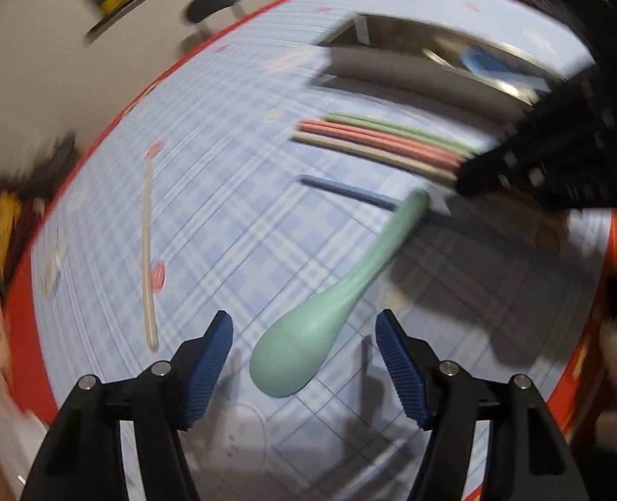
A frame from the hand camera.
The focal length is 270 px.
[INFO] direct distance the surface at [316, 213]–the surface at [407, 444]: 152 millimetres
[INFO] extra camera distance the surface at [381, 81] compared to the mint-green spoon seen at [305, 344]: 72 millimetres
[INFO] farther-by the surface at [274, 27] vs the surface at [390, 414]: 190 millimetres
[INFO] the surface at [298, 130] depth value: 206 millimetres
